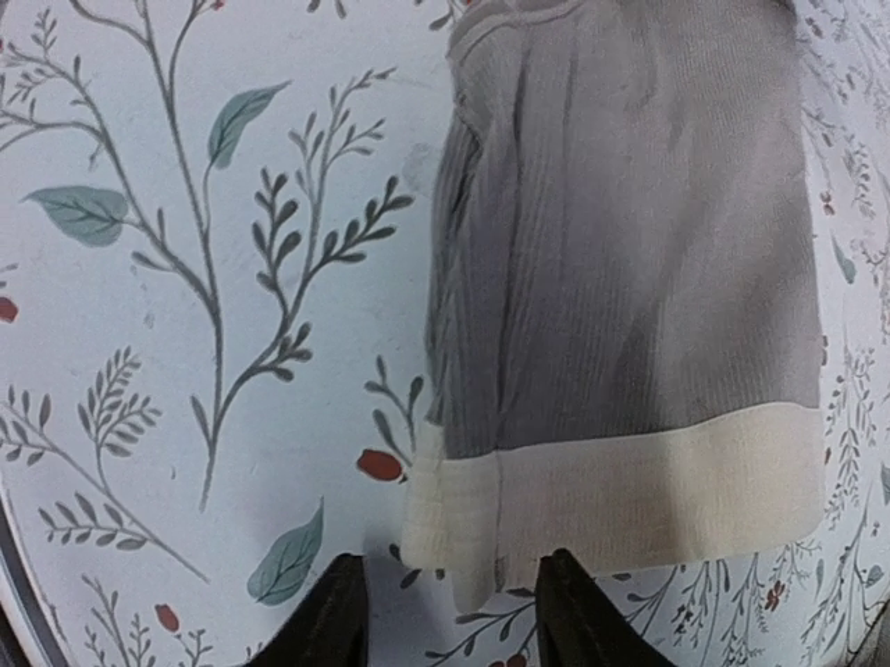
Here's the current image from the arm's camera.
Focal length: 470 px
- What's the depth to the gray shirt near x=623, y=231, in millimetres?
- 124 mm from the camera.
